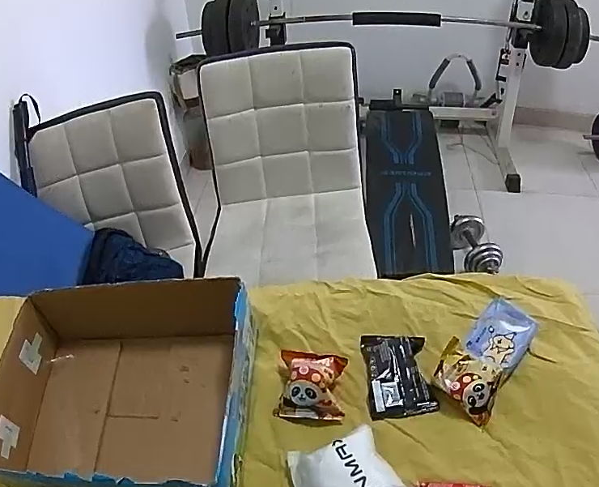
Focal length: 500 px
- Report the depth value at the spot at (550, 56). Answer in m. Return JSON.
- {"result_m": 1.688}
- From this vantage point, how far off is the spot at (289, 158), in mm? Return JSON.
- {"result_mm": 1328}
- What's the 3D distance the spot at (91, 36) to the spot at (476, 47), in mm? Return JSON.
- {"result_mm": 1586}
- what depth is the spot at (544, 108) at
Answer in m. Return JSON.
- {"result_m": 2.231}
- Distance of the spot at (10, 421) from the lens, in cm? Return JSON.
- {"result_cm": 55.7}
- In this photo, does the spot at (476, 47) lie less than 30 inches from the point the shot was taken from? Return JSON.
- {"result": false}
